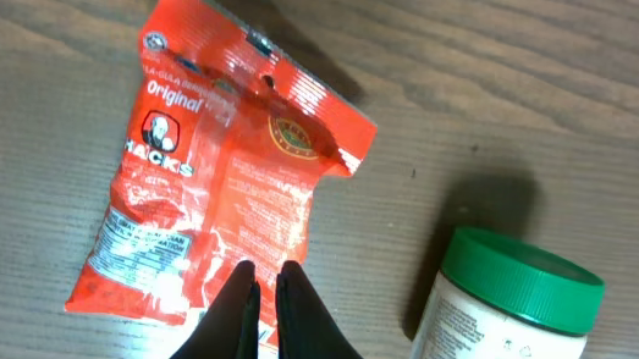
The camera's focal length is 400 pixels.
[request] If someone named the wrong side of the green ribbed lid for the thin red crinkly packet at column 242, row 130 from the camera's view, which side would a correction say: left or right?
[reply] left
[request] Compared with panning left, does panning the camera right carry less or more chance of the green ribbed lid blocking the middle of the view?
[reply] more
